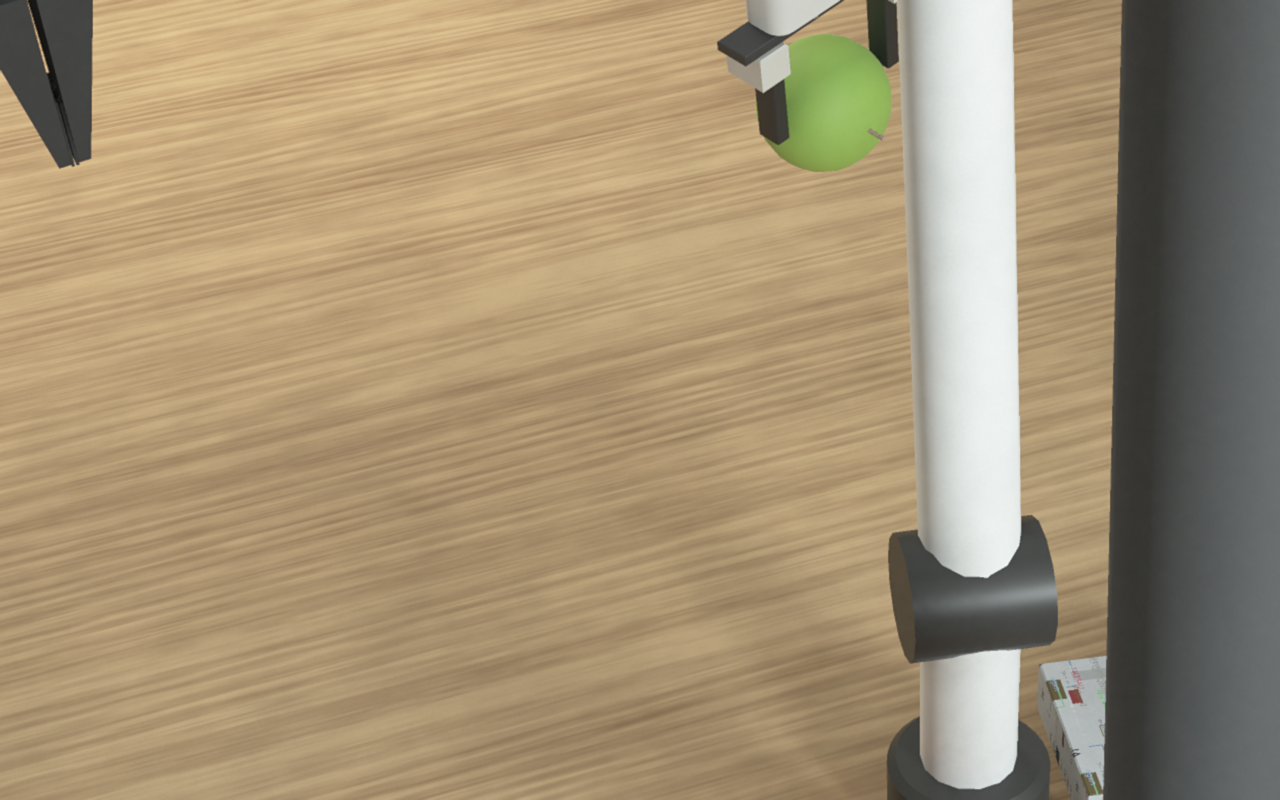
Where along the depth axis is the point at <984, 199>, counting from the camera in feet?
2.8 feet from the camera.

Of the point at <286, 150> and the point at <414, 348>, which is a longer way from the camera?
That's the point at <286, 150>.

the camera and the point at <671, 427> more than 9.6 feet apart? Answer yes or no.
No.

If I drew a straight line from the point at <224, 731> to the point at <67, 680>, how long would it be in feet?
approx 0.3 feet

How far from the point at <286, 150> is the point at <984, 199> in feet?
Somewhere around 2.7 feet.

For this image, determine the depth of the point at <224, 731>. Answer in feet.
Roughly 3.6 feet.

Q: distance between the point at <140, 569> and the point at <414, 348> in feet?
It comes to 0.8 feet.

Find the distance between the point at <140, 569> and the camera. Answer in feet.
Depth: 4.0 feet.

